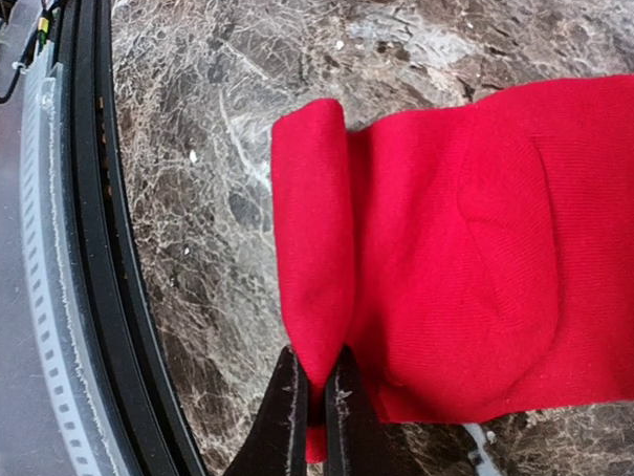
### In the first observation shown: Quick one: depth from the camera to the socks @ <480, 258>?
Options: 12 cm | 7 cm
7 cm

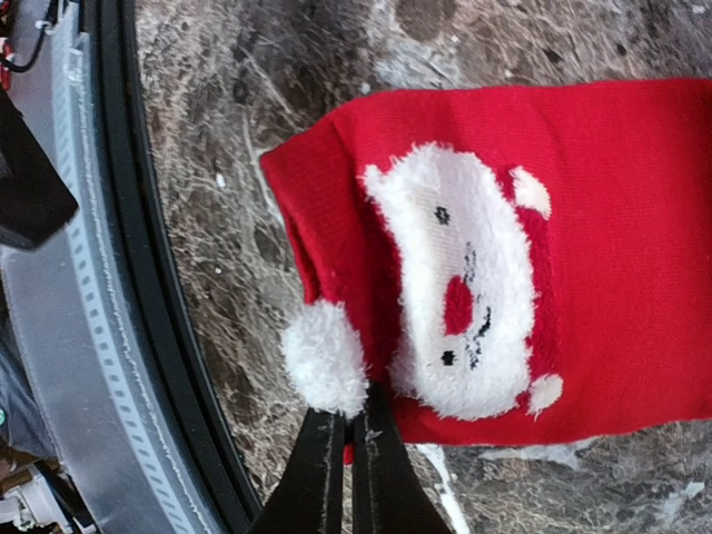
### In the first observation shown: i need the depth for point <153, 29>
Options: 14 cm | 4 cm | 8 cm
14 cm

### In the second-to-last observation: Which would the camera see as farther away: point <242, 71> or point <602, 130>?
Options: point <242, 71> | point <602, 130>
point <242, 71>

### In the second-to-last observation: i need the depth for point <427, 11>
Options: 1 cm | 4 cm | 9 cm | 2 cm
9 cm

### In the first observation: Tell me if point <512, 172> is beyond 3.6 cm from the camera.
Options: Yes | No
Yes

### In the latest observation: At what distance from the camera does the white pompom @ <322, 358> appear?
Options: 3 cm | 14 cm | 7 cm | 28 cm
7 cm

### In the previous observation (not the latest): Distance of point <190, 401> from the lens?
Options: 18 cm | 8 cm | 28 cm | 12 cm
12 cm

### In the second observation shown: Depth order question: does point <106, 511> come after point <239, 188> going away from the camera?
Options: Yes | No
Yes

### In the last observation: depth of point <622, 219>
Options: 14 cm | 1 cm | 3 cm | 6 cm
6 cm

